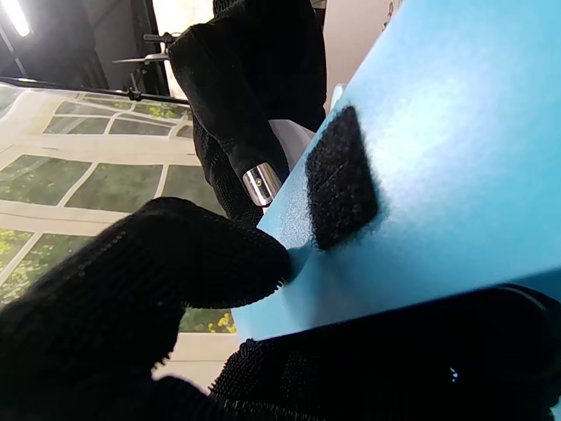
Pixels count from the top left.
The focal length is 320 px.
What's the 3D distance the spot at pixel 90,141 to the spot at pixel 135,116?
(A) 18.6 cm
(B) 10.1 cm
Answer:
(A)
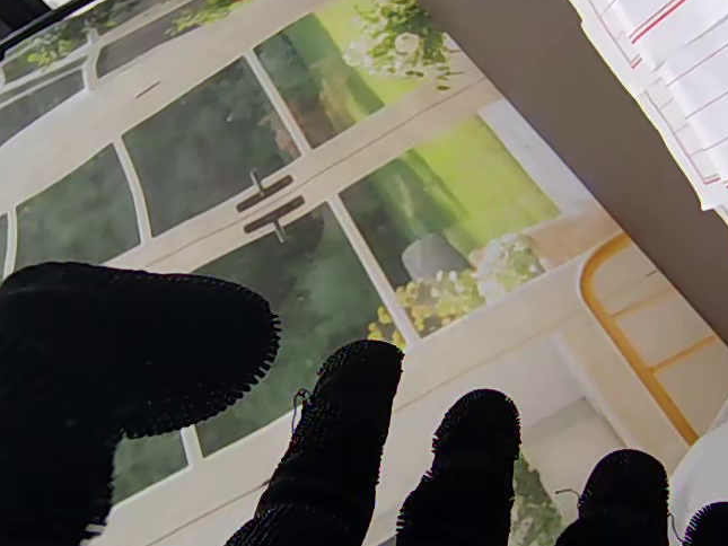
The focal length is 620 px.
What's the 3D distance the spot at pixel 551,326 to the spot at pixel 660,288?
(A) 6.4 cm
(B) 10.0 cm
Answer:
(B)
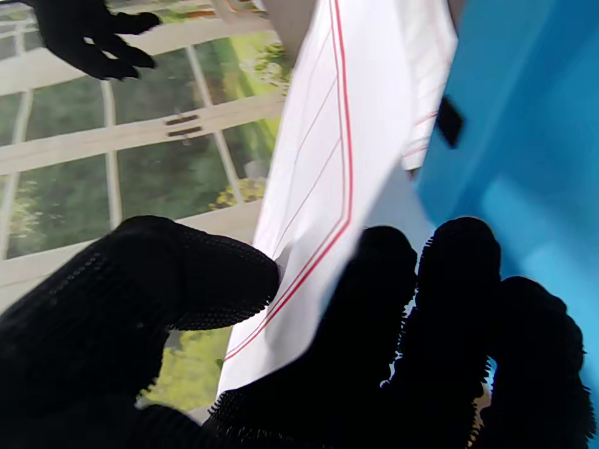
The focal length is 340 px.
What's the 3D distance the spot at pixel 169,361 to the spot at pixel 201,77?
(A) 398.3 cm
(B) 216.3 cm
(C) 117.5 cm
(D) 63.8 cm
Answer:
(D)
